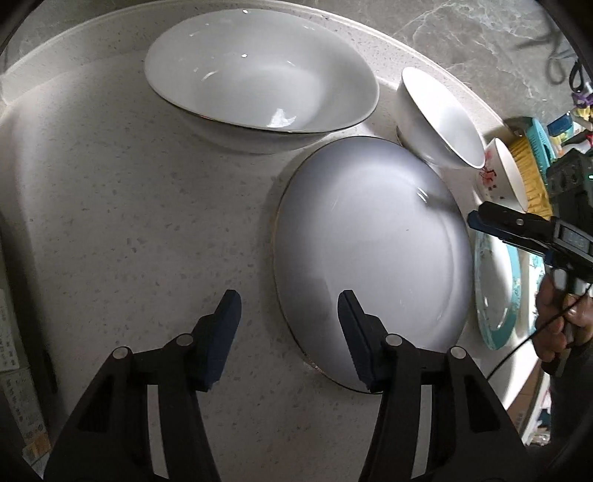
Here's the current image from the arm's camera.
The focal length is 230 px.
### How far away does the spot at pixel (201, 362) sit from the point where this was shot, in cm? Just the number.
6.5

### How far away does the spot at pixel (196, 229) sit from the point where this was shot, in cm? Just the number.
13.9

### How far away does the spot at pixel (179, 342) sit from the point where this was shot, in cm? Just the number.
7.1

